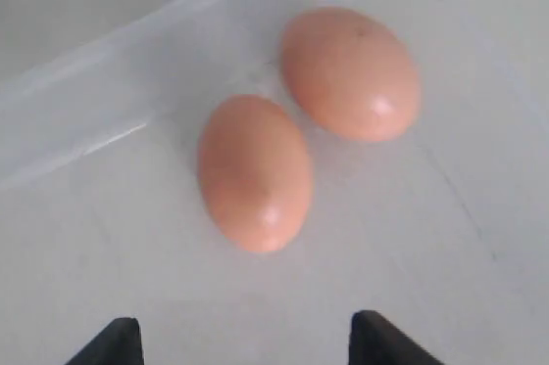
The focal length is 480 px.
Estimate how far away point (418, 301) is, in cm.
20.3
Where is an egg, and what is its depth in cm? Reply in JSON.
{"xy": [254, 159], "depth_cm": 17.1}
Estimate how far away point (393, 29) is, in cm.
22.5
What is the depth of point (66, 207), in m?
0.20
